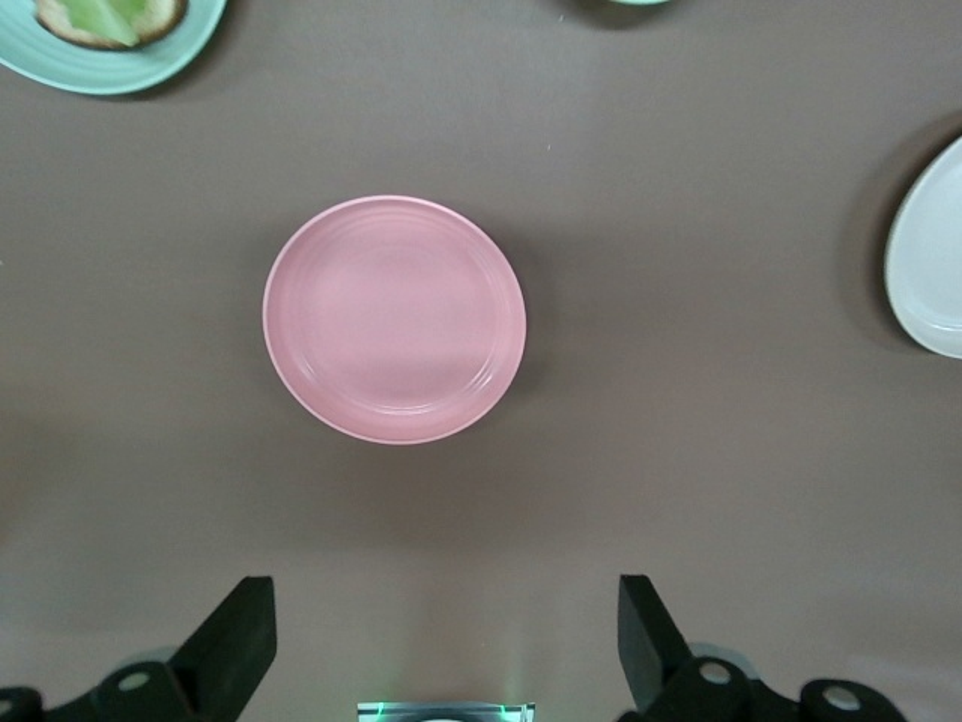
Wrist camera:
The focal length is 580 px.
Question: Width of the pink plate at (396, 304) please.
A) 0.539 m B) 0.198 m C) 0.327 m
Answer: B

